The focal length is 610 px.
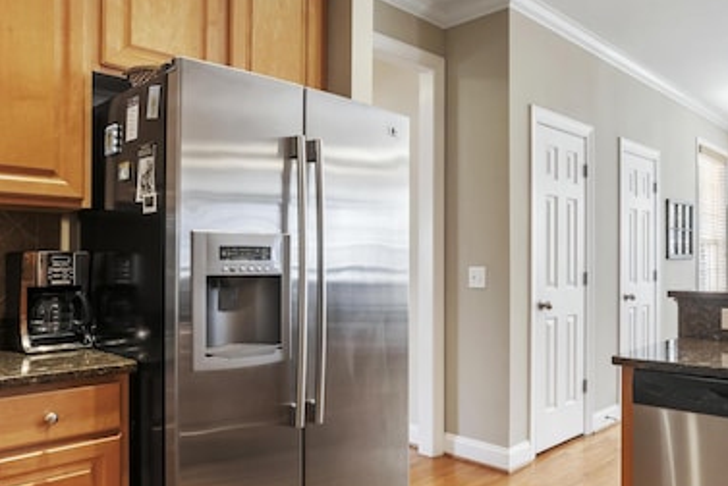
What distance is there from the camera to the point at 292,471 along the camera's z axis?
1.95m

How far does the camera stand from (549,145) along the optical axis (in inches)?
144

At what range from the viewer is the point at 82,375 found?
5.94 feet

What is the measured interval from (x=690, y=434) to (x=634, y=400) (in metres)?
0.19

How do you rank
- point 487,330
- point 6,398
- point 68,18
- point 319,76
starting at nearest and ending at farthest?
point 6,398 < point 68,18 < point 319,76 < point 487,330

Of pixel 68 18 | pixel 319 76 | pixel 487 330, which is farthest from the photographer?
pixel 487 330

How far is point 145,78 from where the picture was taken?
2036 mm

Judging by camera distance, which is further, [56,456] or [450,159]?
[450,159]

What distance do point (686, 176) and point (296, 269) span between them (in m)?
4.76

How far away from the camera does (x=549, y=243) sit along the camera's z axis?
11.8 feet

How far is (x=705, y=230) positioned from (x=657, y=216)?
155cm

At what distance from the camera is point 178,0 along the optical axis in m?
2.34

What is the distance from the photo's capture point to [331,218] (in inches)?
81.5

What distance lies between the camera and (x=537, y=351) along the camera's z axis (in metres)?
3.47

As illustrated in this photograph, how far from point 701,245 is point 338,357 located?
511 cm

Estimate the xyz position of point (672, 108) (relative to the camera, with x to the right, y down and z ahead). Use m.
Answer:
(2.79, -1.22, 5.18)

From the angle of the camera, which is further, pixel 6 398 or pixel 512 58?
pixel 512 58

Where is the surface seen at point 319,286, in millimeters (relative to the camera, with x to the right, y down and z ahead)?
(-133, 143, 2014)

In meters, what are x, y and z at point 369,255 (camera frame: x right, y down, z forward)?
(0.03, 0.05, 2.18)

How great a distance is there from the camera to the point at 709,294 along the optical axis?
215cm

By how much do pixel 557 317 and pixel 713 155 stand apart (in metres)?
3.75

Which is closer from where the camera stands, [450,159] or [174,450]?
[174,450]

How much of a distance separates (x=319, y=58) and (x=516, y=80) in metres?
1.28
